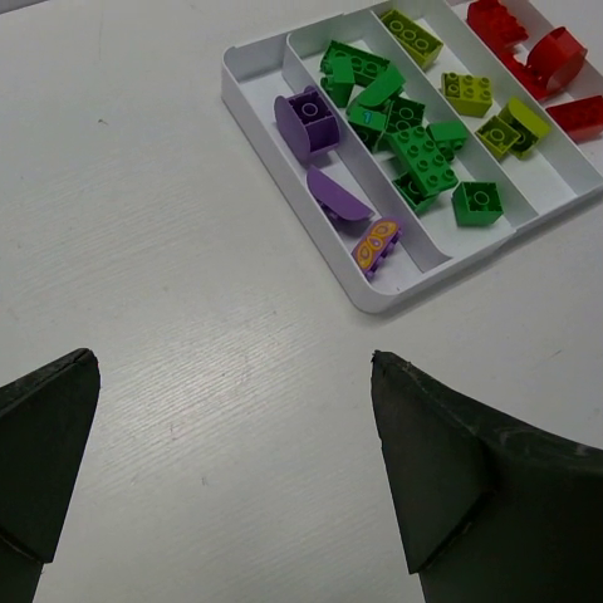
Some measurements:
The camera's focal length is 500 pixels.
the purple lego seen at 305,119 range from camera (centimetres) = 42
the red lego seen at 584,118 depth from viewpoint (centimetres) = 46
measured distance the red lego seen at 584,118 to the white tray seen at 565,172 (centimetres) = 6
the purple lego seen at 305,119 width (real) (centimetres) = 5
